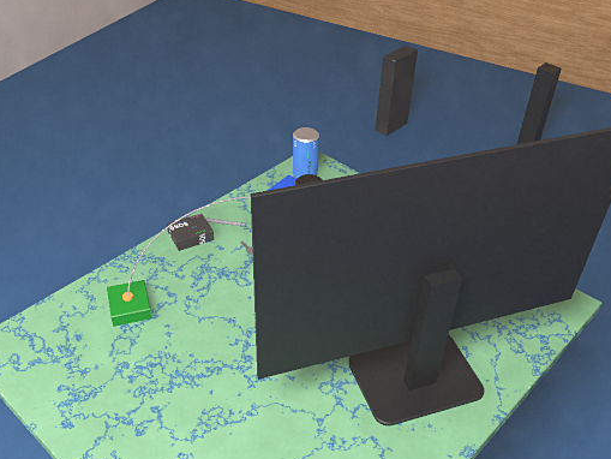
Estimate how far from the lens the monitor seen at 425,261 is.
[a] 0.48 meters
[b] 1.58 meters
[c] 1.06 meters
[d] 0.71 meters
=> c
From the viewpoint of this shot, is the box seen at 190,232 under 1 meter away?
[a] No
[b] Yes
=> a
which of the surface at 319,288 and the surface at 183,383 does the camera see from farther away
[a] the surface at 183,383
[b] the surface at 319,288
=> a
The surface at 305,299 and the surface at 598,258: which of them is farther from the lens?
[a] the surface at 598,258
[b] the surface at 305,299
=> a
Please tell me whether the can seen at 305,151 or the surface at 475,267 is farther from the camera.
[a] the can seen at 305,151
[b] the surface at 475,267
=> a
